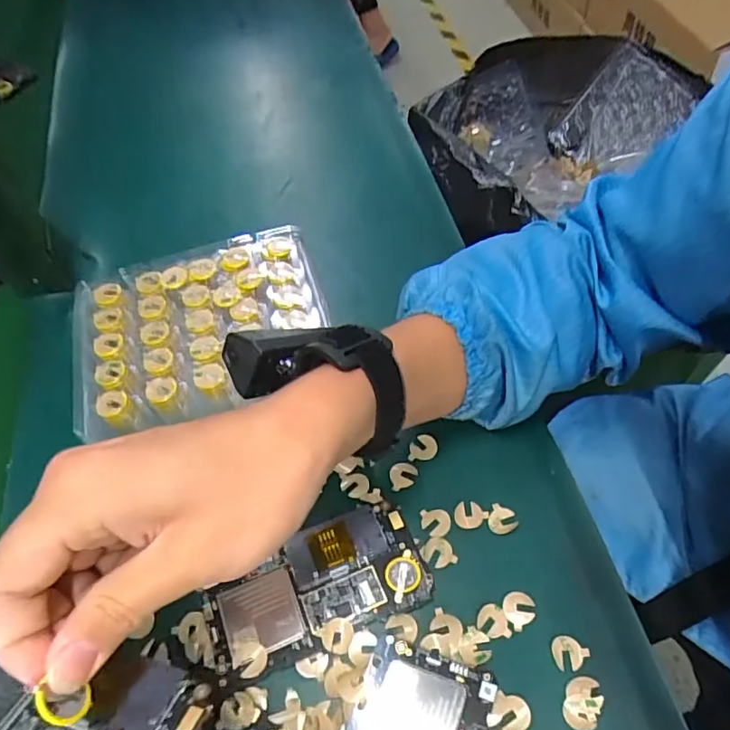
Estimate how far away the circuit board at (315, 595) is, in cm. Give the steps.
Endpoints: (210, 637), (417, 547)
Actual size ≈ 12.9 cm
Apparent size = √((417 − 210)² + (637 − 547)²) = 226 px
Focal length ≈ 540 px
Depth = focal length × actual size / apparent size = 540 × 12.9 / 226 = 30.8 cm
